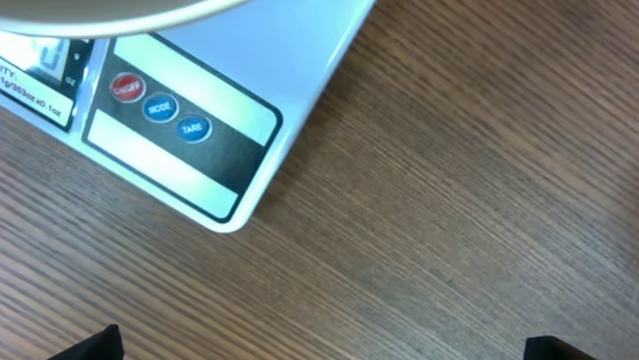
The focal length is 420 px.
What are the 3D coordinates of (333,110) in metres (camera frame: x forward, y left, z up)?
(0.171, -0.006, 0.028)

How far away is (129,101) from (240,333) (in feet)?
0.398

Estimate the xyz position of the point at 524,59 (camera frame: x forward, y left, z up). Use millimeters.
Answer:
(156, -76, 45)

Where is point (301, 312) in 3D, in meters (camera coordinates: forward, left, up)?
(0.201, 0.008, -0.064)

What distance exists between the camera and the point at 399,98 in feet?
0.546

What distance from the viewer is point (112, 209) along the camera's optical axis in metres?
0.197

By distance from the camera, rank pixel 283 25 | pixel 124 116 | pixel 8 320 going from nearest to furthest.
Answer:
1. pixel 283 25
2. pixel 124 116
3. pixel 8 320

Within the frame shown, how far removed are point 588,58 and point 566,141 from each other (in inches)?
1.22

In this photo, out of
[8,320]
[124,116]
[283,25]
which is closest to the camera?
[283,25]

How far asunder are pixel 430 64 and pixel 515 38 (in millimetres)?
31

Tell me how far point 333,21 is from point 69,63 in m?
0.099

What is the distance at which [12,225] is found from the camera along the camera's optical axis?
208mm

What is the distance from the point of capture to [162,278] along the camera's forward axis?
20.5 cm

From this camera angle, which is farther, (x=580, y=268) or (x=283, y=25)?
(x=580, y=268)

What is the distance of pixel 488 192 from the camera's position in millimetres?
173

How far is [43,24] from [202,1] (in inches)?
1.07

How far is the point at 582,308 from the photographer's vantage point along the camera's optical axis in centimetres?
18.2

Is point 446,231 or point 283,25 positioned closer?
point 283,25

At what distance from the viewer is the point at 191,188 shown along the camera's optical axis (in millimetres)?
170

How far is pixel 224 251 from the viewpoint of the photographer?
196 millimetres

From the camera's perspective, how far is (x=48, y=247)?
209 mm

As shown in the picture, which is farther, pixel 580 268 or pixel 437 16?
pixel 580 268
